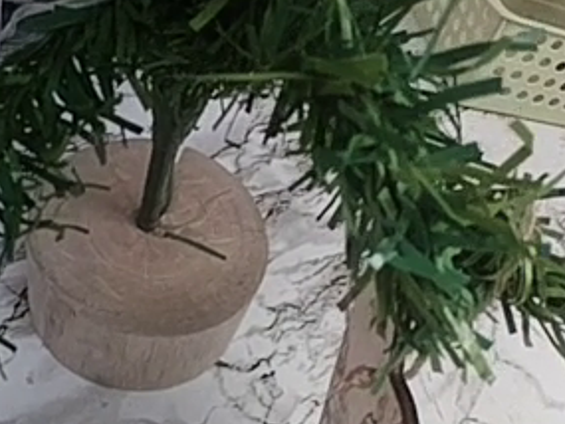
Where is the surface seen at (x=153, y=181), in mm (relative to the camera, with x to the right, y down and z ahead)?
(-45, -11, 228)

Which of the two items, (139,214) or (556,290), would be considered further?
(139,214)

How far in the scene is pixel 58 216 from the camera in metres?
0.239

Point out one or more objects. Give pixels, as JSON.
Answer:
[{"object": "flat wooden ornament", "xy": [369, 421]}]

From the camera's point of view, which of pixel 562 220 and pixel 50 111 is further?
pixel 562 220

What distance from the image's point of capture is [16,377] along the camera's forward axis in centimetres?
24.6

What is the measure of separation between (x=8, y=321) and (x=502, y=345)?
0.239 m

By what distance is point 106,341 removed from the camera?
22.8 cm

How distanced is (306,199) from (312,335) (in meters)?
0.081

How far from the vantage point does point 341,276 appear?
328mm

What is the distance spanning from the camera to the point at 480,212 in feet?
0.395

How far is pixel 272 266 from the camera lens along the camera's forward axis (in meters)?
0.319

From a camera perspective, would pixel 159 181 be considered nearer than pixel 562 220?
Yes

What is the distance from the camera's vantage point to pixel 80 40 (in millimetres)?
120

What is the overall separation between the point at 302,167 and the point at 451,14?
17.3 centimetres

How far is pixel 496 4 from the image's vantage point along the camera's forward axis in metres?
0.390

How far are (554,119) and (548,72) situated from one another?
0.175 ft

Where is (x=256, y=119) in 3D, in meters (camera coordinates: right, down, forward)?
(-0.014, -0.052, 0.377)
